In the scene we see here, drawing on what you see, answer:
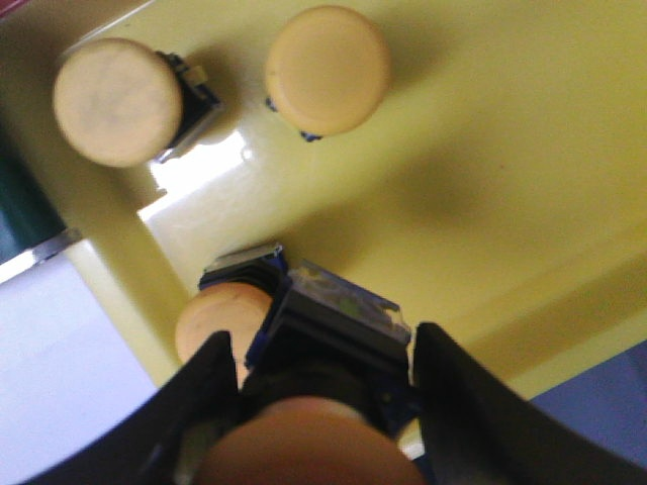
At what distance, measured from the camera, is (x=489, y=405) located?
7.9cm

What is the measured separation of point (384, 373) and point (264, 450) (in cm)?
4.0

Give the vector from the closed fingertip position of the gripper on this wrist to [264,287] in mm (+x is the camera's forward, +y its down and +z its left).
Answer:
(83, -9, 25)

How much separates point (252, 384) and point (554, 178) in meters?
0.20

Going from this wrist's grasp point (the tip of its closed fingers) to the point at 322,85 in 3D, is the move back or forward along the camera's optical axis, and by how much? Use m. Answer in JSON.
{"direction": "forward", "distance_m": 0.039}

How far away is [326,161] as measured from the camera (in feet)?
0.77

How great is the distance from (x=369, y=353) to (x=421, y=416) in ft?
0.06

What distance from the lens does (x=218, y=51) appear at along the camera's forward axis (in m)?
0.23

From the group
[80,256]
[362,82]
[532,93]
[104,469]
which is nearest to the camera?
[104,469]

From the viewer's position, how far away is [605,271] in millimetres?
251

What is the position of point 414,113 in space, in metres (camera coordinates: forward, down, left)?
(0.233, -0.055, -0.044)

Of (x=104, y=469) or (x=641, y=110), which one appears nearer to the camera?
(x=104, y=469)

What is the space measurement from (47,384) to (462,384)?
23.9 cm

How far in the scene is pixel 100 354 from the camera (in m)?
0.25

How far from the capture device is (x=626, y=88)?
23.5 cm

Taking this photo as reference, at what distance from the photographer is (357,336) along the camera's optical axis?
10.7cm

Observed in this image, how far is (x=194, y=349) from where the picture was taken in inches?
6.86

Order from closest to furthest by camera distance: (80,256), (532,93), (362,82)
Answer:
(362,82) < (80,256) < (532,93)

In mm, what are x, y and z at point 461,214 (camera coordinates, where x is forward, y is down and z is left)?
(243, -8, -69)

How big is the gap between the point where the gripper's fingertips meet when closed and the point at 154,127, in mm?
94

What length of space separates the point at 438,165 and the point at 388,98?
0.04m

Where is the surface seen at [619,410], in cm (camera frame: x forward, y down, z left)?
(26.8, 9.6, -15.9)

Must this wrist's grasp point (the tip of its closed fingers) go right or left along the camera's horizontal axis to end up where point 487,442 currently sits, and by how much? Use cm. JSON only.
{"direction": "right", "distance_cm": 2.0}

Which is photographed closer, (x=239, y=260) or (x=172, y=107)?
(x=172, y=107)

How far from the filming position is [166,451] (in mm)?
69

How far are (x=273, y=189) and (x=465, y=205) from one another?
0.307 ft
